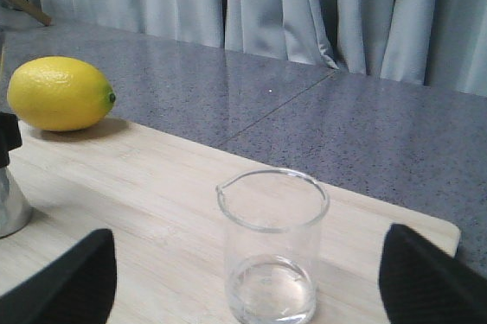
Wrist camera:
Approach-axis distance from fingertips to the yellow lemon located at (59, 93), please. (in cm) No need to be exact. 23
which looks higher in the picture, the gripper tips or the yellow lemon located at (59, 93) the yellow lemon located at (59, 93)
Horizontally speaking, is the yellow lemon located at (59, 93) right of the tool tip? no
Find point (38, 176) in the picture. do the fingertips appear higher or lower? lower
